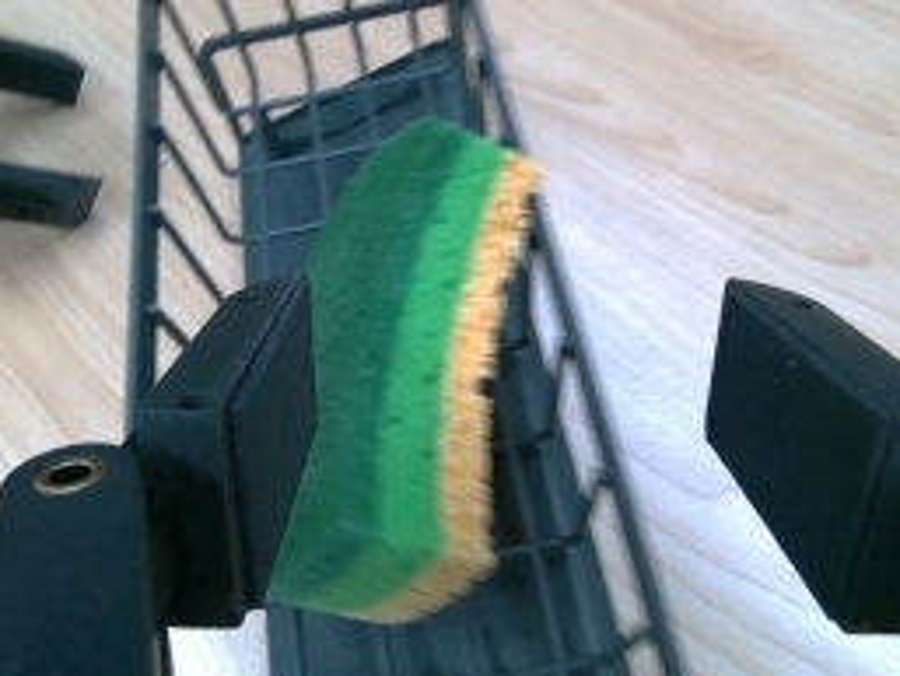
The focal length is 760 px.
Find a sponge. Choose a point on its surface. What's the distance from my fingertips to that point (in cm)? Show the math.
Where the fingertips would meet: at (510, 352), depth ≈ 11.2 cm
Sponge: at (411, 369), depth ≈ 13.8 cm
Forward = object depth - fingertip depth = 13.8 - 11.2 = 2.6 cm
Right of the fingertips ≈ -1.6 cm
Down from the fingertips ≈ 0.5 cm
Straight-line distance = √(forward² + right² + down²) = √(2.6² + (-1.6)² + 0.5²) = 3.1 cm
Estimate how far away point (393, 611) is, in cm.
13.2
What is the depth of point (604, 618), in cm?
18.2
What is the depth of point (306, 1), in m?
0.355
